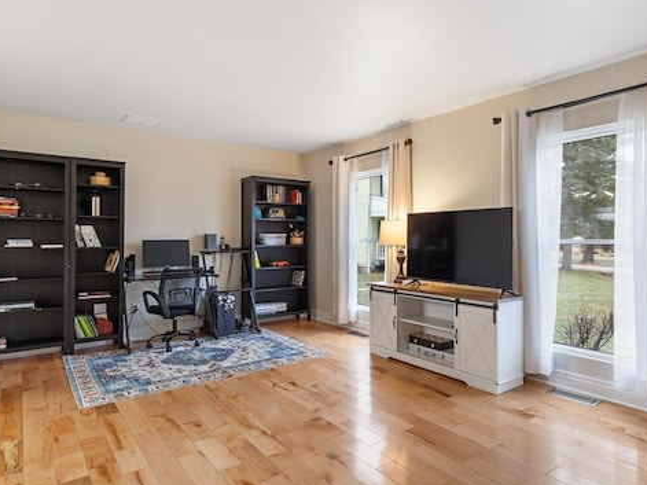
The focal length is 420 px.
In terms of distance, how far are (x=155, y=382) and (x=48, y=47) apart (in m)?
2.66

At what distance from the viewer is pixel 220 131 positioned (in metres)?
5.21

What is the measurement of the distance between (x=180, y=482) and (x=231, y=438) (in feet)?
1.55

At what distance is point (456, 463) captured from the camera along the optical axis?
7.66 feet

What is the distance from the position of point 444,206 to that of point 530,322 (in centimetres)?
138

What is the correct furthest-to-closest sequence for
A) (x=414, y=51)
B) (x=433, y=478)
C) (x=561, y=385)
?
(x=561, y=385) → (x=414, y=51) → (x=433, y=478)

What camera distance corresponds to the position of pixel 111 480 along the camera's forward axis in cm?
224

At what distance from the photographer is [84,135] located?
4.86 metres

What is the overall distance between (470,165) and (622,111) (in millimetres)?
1332

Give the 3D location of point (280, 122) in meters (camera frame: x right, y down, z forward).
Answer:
(-0.48, -1.37, 4.76)

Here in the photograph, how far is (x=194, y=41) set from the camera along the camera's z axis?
9.21ft

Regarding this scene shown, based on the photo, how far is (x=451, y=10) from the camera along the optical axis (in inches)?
92.1

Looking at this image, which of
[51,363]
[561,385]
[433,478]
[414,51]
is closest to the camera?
[433,478]

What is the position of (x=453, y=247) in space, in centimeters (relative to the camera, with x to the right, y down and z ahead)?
(123, 5, 392)

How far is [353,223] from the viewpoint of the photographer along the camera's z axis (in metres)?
5.52

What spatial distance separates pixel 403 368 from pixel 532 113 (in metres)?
2.53

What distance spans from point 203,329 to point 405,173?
3.16 meters

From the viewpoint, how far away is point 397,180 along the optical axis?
4.72 m

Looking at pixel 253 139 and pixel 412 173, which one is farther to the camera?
pixel 253 139

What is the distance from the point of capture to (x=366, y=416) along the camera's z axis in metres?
2.92

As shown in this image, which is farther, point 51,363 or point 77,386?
point 51,363

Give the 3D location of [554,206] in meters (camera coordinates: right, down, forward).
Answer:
(1.89, -0.30, 3.38)

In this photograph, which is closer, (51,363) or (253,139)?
(51,363)
